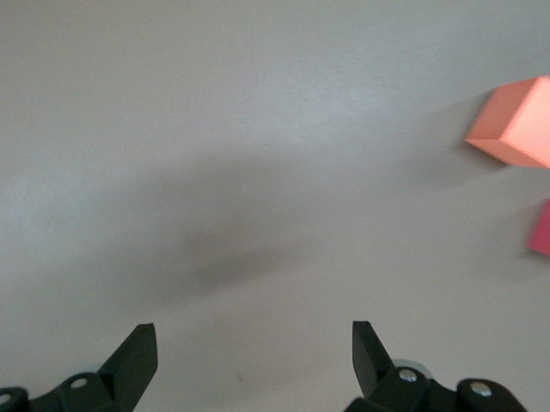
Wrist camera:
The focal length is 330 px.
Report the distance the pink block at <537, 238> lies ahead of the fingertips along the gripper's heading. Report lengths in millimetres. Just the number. 203
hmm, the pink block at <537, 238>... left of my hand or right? right
